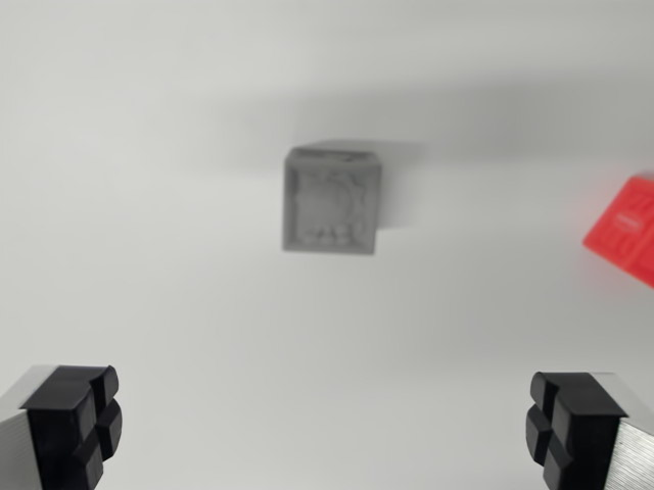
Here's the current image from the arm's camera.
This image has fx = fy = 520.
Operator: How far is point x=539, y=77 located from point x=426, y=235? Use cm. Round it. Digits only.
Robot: 12
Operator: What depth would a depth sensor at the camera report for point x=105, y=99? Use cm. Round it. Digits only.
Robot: 33
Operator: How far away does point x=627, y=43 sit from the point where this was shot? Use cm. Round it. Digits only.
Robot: 32
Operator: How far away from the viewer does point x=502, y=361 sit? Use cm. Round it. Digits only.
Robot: 38
